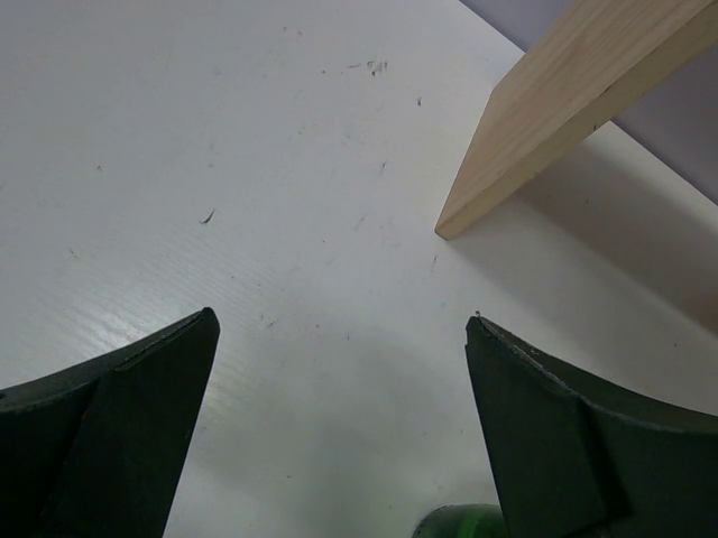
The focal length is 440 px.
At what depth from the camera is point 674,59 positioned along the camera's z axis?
18.7 centimetres

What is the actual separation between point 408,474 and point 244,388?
0.374 feet

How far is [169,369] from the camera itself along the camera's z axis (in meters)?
0.114

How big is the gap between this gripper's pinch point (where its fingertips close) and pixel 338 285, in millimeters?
146

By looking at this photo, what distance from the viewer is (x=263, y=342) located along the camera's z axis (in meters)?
0.263

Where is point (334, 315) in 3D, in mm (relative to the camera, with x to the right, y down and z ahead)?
(-15, 28, 286)

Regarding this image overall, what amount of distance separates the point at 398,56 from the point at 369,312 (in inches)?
9.72

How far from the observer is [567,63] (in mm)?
280

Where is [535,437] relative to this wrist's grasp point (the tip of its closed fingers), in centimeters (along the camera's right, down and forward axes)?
(4.3, 1.7, -5.8)

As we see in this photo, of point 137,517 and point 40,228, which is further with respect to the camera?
point 40,228

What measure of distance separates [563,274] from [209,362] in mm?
332

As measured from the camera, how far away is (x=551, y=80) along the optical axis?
28.7 centimetres

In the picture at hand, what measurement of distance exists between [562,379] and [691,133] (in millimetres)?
541

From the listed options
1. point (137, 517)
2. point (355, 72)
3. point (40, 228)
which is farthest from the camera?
point (355, 72)

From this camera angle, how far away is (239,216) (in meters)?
0.285

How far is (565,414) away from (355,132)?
0.303 metres

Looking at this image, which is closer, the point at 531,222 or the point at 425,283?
the point at 425,283

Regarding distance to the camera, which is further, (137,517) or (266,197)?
(266,197)

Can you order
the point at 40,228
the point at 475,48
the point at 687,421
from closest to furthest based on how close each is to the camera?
the point at 687,421 < the point at 40,228 < the point at 475,48

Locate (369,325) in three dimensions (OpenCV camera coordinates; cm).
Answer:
(0.8, 3.6, 29.3)

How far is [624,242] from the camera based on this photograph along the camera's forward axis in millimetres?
431

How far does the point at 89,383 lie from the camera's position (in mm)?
84

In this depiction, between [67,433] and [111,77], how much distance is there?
0.930 ft

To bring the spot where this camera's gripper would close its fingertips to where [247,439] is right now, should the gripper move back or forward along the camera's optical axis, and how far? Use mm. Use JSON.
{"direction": "forward", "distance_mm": 92}

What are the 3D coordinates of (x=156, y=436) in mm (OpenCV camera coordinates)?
(-49, 41, 107)

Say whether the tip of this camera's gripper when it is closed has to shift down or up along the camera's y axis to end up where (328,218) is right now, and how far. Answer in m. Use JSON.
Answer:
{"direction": "up", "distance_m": 0.056}

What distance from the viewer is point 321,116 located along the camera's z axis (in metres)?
0.340
